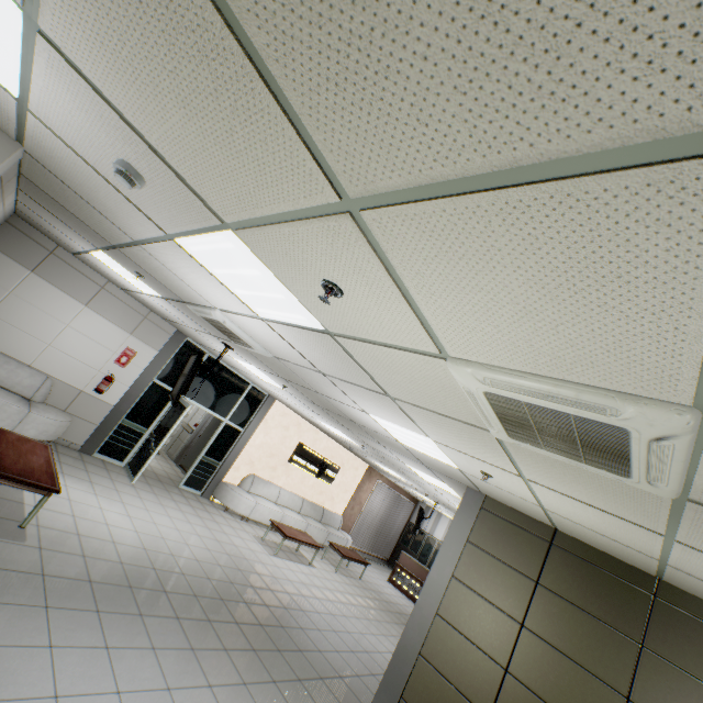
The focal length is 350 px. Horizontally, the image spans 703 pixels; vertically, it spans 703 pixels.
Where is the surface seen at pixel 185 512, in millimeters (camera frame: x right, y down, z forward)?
(-3708, 3586, 7832)

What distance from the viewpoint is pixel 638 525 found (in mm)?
2633

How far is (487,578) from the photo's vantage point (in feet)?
15.0

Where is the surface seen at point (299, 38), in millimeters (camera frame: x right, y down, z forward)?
(-125, -750, 843)

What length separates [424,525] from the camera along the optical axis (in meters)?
17.0

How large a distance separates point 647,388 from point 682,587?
393 cm

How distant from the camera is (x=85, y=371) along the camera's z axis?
7430 mm

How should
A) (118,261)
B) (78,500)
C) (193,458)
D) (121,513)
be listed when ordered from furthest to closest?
(193,458), (121,513), (78,500), (118,261)

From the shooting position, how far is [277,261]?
6.63 ft

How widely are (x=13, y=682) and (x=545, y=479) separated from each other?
171 inches

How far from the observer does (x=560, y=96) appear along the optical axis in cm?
67

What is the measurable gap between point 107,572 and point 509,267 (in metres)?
5.69

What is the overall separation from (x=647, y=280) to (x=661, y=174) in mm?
306

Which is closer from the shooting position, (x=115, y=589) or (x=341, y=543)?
(x=115, y=589)

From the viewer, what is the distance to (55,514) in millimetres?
4895

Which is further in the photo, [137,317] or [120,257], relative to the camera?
[137,317]

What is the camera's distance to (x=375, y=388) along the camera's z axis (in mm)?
3287

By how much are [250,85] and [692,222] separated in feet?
3.85

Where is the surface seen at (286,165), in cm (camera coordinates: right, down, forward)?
(-23, -67, 126)

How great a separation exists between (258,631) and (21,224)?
8000mm

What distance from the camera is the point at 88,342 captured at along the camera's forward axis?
24.2ft

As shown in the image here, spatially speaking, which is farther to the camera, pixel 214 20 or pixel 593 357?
pixel 593 357

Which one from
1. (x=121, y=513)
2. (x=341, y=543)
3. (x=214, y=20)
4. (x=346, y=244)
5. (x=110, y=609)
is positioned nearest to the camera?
(x=214, y=20)
